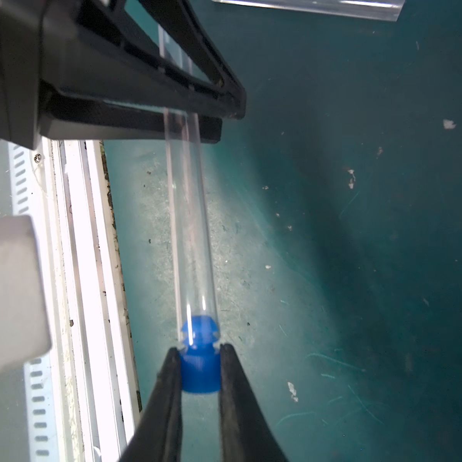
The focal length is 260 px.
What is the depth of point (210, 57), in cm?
11.0
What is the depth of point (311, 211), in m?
0.19
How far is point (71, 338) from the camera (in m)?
0.26
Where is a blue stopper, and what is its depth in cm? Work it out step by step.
Position in the image: (200, 357)
Edge pixels: (180, 355), (219, 353)
Size in the image = √((219 - 180)² + (355 - 353)²) = 39 px
True size ≈ 1.3 cm
Depth = focal length · true size / size in the image = 260 · 1.3 / 39 = 8.7 cm
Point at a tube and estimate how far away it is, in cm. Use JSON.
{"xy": [198, 328], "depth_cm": 9.2}
